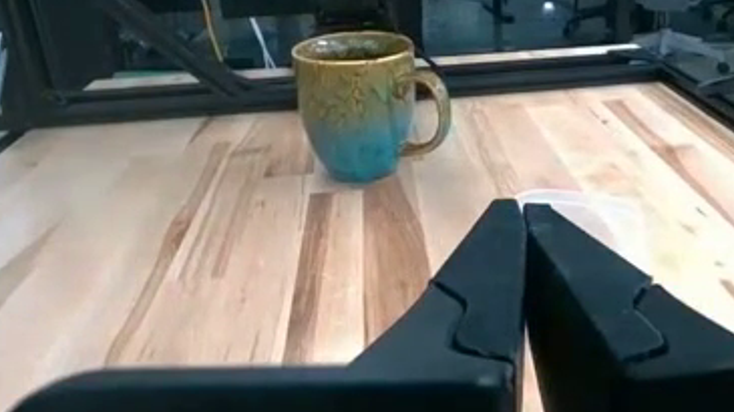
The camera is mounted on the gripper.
Operator: Compared to 30 centimeters, is the brown-and-teal handled mug wider? Reply YES or NO.
Robot: NO
Operator: Find the distance between the brown-and-teal handled mug and the camera.
Robot: 50.4 centimeters
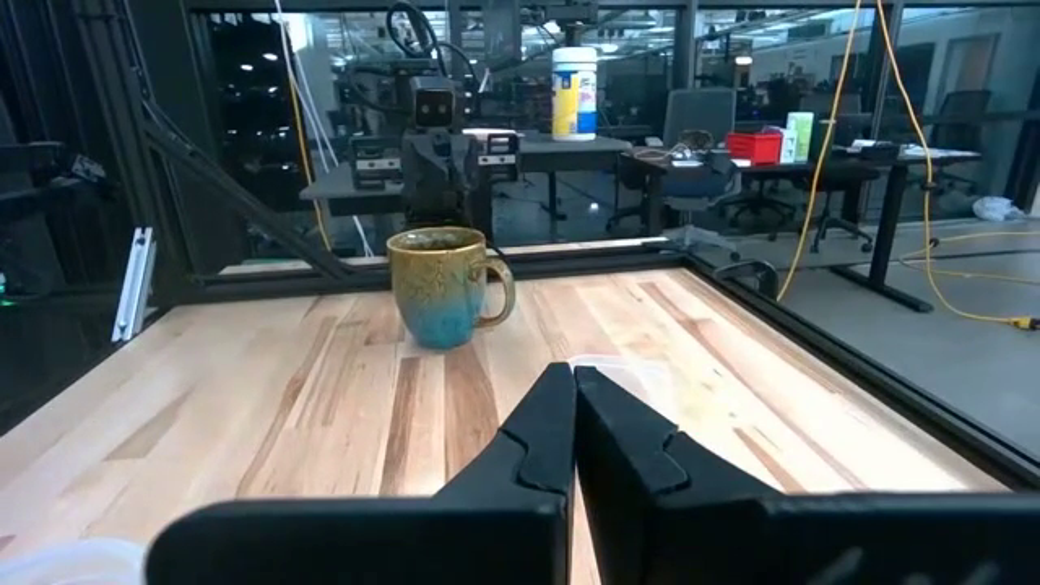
Operator: Find the distance between the brown-and-teal handled mug and the camera.
Robot: 50.6 centimeters
